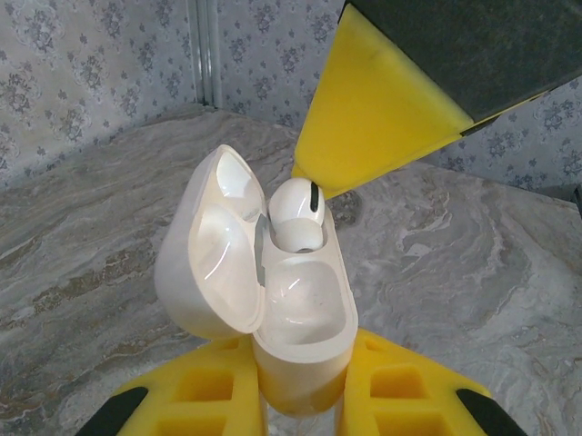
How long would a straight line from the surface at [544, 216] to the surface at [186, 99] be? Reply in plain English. As the crow flies, the surface at [544, 216] to the surface at [186, 99] is 68 centimetres.
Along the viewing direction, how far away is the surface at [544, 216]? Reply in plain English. The estimated depth of the surface at [544, 216] from the camera is 50 centimetres.
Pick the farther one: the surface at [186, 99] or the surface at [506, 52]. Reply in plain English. Given the surface at [186, 99] and the surface at [506, 52], the farther one from the lens is the surface at [186, 99].
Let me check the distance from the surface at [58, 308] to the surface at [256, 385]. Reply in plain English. The direct distance between the surface at [58, 308] and the surface at [256, 385] works out to 34 centimetres.
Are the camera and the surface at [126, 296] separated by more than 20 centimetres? yes
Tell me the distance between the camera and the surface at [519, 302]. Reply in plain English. The distance from the camera to the surface at [519, 302] is 37 centimetres.
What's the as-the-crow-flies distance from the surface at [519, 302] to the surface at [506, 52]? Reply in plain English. distance from the surface at [519, 302] to the surface at [506, 52] is roughly 38 centimetres
